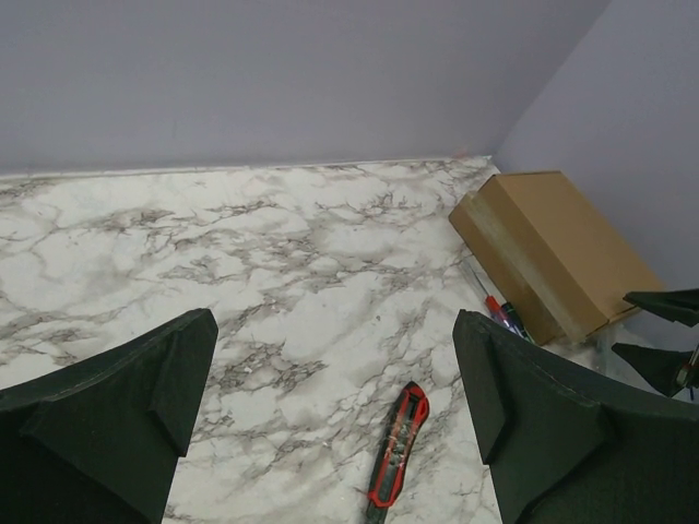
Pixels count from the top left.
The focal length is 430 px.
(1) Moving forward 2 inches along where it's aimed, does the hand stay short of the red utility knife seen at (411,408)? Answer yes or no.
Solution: yes
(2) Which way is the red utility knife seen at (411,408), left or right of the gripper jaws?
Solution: right
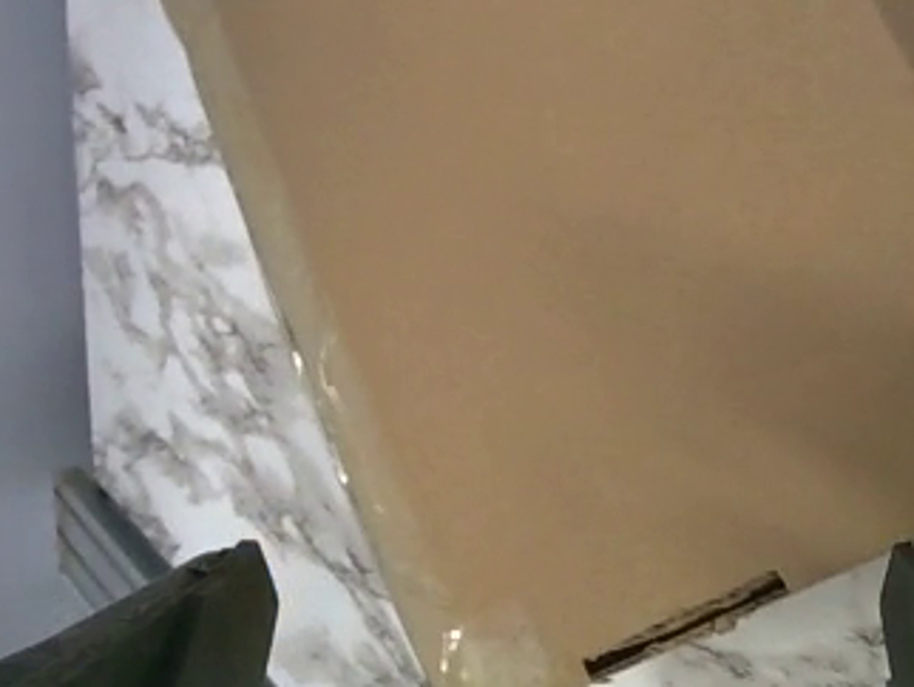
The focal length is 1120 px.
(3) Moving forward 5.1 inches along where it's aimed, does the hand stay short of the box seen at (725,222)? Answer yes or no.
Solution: no
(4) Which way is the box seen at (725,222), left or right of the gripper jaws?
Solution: right
